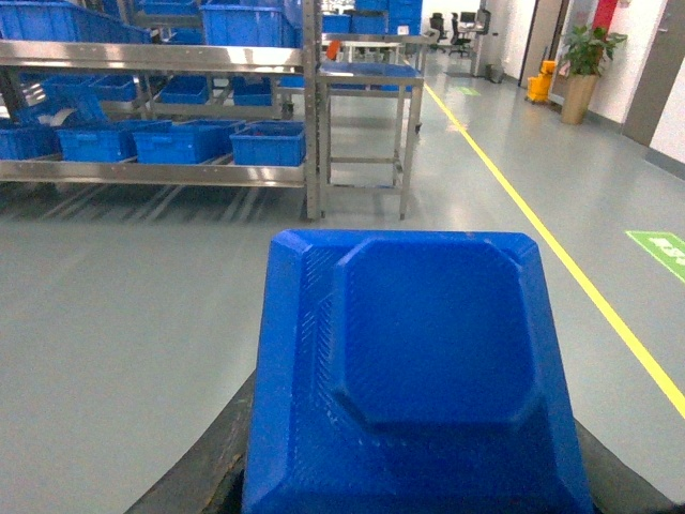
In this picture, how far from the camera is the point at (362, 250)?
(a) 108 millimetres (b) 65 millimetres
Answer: b
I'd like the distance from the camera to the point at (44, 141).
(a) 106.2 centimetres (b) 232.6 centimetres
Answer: b
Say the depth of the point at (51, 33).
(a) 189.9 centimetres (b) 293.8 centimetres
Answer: a
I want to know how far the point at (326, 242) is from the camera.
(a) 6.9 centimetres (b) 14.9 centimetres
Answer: a
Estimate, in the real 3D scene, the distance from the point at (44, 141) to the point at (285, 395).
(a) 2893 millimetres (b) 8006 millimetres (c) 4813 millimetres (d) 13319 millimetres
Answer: a
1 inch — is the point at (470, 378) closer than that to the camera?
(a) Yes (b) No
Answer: b
